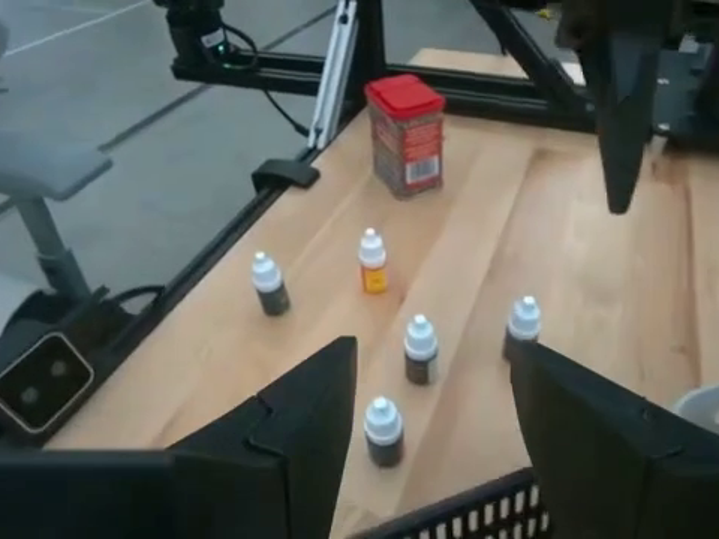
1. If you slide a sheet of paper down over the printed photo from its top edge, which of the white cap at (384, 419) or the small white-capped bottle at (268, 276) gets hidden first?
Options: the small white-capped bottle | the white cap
the small white-capped bottle
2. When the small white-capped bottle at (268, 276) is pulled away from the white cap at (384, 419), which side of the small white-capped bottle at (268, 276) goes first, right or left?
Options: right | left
left
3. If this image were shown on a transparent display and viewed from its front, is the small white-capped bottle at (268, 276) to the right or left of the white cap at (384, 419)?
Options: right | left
left
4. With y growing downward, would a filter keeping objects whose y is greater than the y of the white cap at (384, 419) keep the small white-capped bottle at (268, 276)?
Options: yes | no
no
